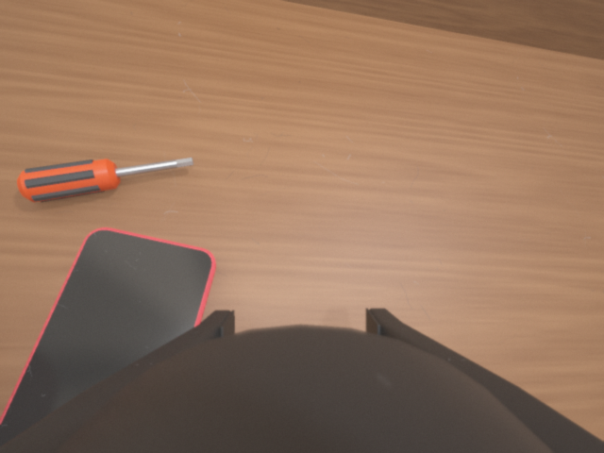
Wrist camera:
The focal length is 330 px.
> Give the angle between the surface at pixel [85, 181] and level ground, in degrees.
About 54 deg.
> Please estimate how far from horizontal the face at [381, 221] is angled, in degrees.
About 0 deg.
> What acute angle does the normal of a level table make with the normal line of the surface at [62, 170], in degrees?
About 8 deg.
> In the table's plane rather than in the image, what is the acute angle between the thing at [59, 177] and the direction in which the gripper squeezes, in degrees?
About 17 deg.
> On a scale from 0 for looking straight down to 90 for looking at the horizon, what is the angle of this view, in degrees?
About 25 deg.
